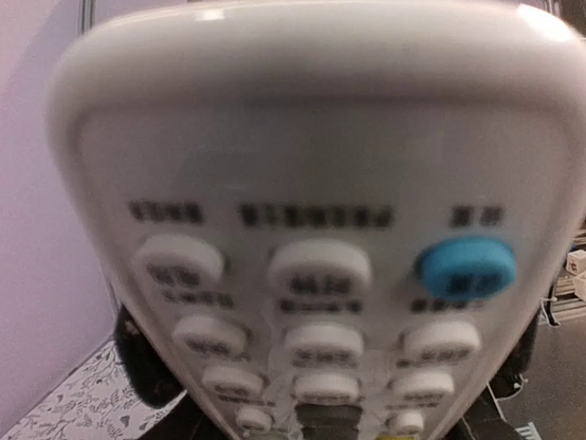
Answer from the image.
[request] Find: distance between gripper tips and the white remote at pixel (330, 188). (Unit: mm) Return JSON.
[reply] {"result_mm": 81}
